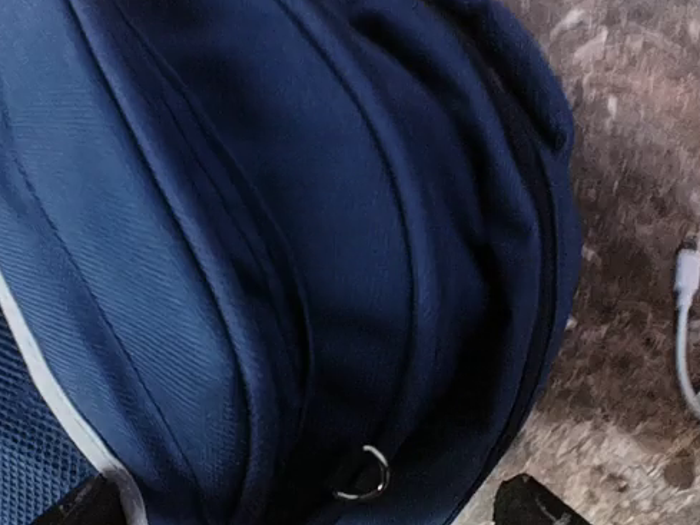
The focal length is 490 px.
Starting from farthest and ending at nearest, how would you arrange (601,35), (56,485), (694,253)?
(601,35) → (694,253) → (56,485)

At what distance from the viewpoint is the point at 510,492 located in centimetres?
9.6

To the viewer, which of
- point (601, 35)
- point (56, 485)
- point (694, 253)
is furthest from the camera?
point (601, 35)

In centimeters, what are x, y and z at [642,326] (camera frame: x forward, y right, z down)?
(17.8, 12.1, 2.6)

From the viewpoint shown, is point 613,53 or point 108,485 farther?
point 613,53

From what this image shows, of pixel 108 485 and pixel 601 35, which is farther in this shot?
pixel 601 35

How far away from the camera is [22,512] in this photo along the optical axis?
8.1cm

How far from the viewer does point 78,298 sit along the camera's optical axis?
3.55 inches

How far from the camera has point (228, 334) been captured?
0.299ft

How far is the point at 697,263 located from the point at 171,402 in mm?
204

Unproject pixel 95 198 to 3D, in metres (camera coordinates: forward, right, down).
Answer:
(0.092, -0.053, -0.013)

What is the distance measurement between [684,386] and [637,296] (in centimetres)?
4.4

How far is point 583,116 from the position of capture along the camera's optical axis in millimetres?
200

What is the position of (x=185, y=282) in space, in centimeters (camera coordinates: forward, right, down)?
(9.0, -3.1, 0.4)

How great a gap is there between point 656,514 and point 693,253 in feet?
0.360

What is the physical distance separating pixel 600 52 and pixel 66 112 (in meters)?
0.224

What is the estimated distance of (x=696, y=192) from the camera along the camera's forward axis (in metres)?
0.178

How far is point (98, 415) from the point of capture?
0.283 feet

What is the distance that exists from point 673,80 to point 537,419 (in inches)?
6.58

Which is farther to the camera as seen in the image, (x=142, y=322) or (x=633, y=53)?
(x=633, y=53)

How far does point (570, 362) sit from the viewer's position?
0.185 metres

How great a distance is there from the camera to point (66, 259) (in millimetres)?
91
